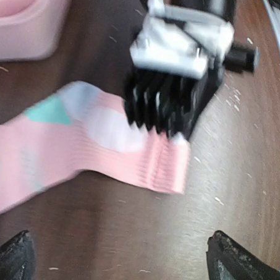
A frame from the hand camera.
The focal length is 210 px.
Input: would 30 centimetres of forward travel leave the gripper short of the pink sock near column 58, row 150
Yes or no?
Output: No.
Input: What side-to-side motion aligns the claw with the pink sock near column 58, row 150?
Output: Left by 6.5 centimetres.
